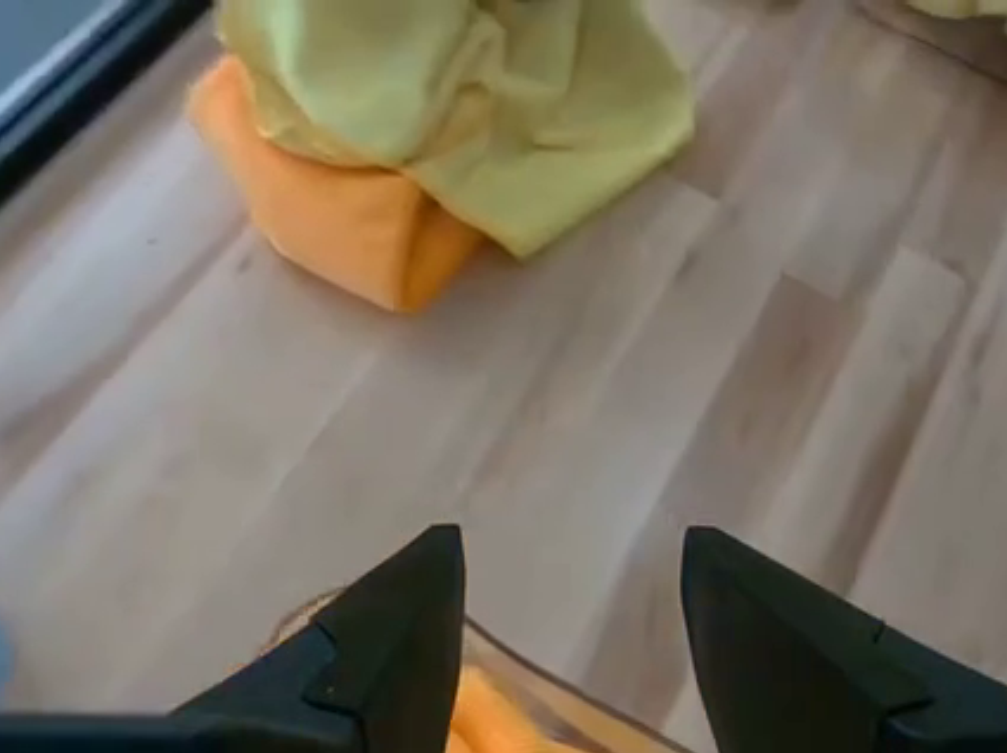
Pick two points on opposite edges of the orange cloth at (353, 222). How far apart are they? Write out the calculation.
Real size ≈ 12.6 cm
Opposite edges: (191, 110), (444, 285)
Size in pixels = √((444 - 191)² + (285 - 110)²) = 308 px
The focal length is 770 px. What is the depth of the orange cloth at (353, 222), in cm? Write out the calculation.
Distance = focal length · real size / size in pixels = 770 · 12.6 / 308 = 31.5 cm
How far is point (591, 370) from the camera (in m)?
0.342
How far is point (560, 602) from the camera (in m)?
0.306
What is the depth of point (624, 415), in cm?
33.6
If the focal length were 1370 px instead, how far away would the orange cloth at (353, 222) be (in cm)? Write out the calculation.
Distance = focal length · real size / size in pixels = 1370 · 12.6 / 308 = 56.0 cm
